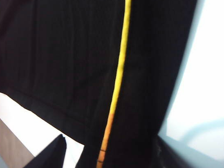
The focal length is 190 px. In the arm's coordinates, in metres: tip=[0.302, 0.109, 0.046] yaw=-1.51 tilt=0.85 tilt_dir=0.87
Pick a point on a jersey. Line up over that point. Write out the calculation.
Jersey: at (55, 45)
Going straight down, the gripper lands at: (135, 131)
Error right in the image ≈ -0.093 m
Error up in the image ≈ 0.058 m
Image right, in the arm's axes = (cos(yaw), sin(yaw)) = (cos(-1.51), sin(-1.51)) = (0.061, -0.998)
Image up, in the arm's axes = (-sin(yaw), cos(yaw)) = (0.998, 0.061)
Move = error right · image right + error up · image up = -0.093 · (0.061, -0.998) + 0.058 · (0.998, 0.061) = (0.052, 0.096) m
Target = tip + move = (0.302, 0.109) + (0.052, 0.096) = (0.354, 0.205) m
Length of the move = √(0.052² + 0.096²) = 0.109 m
Lined up already (within 0.02 m)? 0.109 ≥ 0.02, so no
